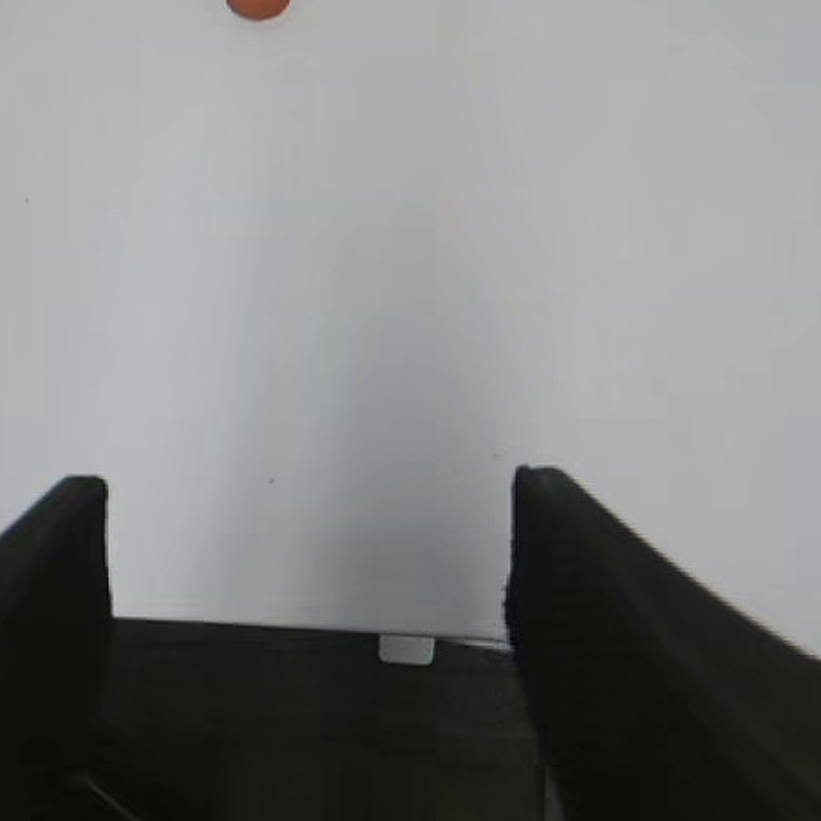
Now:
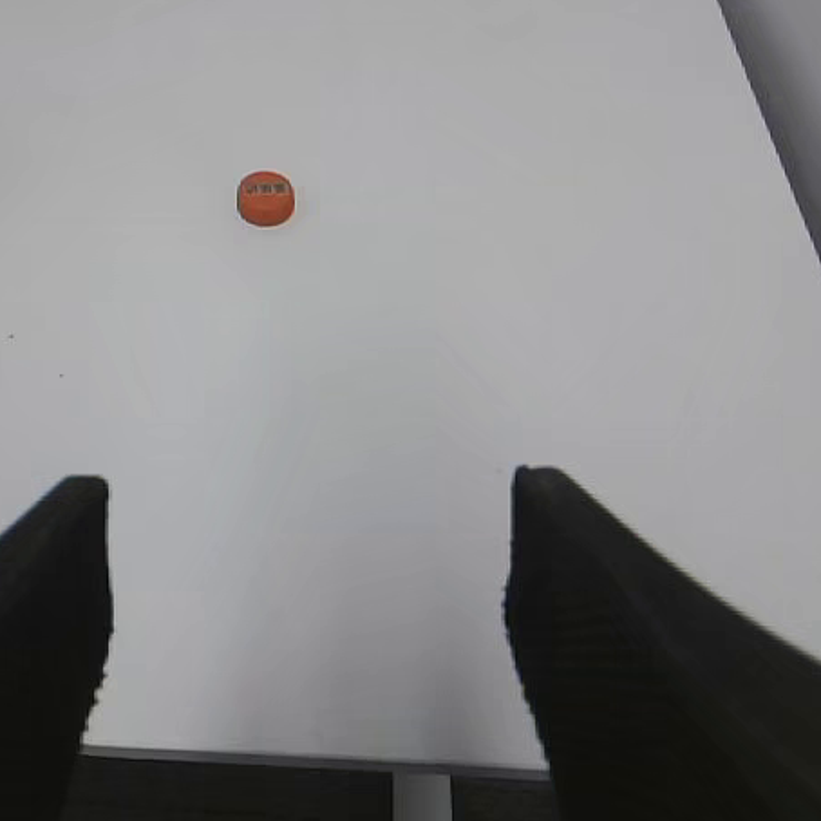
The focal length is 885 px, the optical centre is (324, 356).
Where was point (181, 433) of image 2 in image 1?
[166, 281]
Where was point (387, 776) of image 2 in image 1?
[376, 635]
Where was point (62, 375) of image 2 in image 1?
[30, 211]
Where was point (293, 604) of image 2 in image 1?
[288, 472]
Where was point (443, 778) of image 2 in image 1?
[435, 637]
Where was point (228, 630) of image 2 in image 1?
[221, 499]
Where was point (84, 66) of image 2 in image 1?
out of view
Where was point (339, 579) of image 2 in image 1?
[336, 446]
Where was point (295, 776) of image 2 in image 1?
[290, 635]
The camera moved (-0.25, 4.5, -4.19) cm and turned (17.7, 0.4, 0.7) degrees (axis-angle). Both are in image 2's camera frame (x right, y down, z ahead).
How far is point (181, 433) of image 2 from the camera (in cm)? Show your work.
In image 1: (166, 281)
Lens distortion: small
With the camera's turn undone = (166, 281) rotated by (-17.7, -0.4, -0.7) degrees = (157, 560)
Parallax in y = 560 − 433 = 127 px
Pixels from centre = 560 − 356 = 204 px
Depth = (focal length × move down − pixels from centre × move ahead) / parallax = (885 × 4.5 − 204 × (-4.19)) / 127 = (3982.5 − (-854.76)) / 127 = 4837.26 / 127 = 38.1 cm
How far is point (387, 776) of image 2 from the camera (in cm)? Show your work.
In image 1: (376, 635)
Lens distortion: small
With the camera's turn undone = (376, 635) rotated by (-17.7, -0.4, -0.7) degrees = (384, 979)
Parallax in y = 979 − 776 = 203 px
Pixels from centre = 979 − 356 = 623 px
Depth = (focal length × move down − pixels from centre × move ahead) / parallax = (885 × 4.5 − 623 × (-4.19)) / 203 = (3982.5 − (-2610.37)) / 203 = 6592.87 / 203 = 32.5 cm
